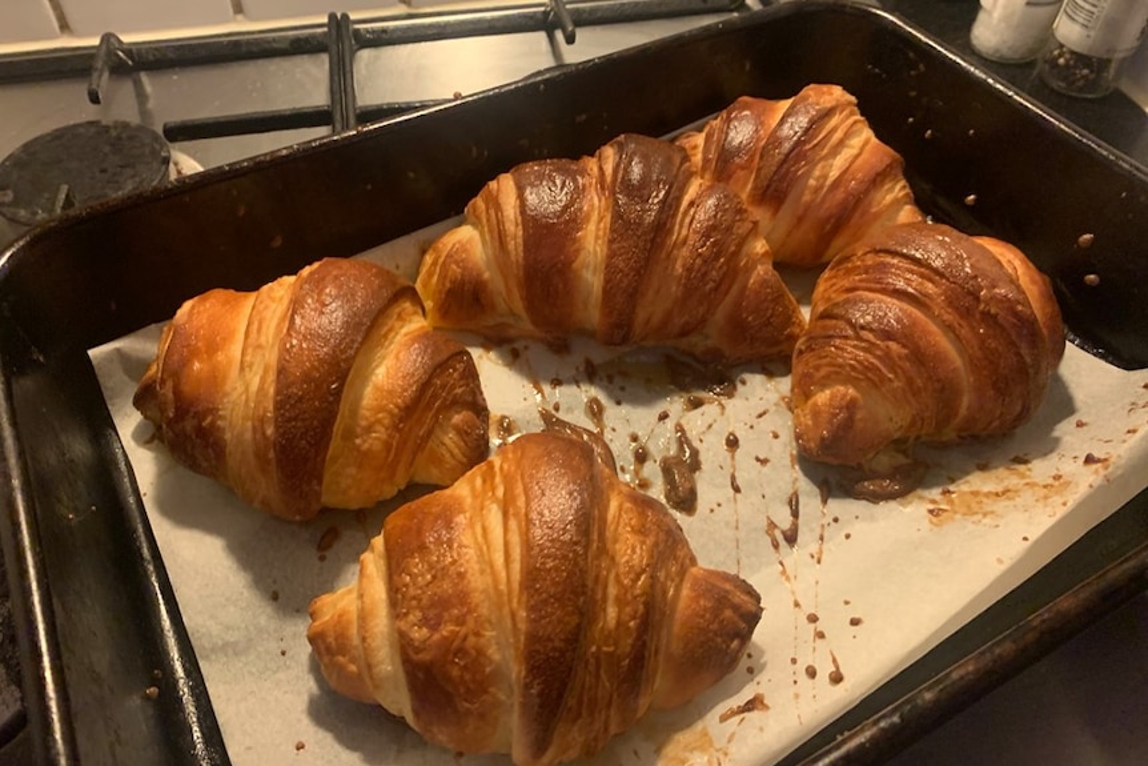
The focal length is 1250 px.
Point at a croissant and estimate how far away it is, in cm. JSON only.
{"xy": [613, 260], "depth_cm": 43.9}
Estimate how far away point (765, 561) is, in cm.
41.9
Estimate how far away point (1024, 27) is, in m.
0.588
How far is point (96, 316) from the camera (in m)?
0.436
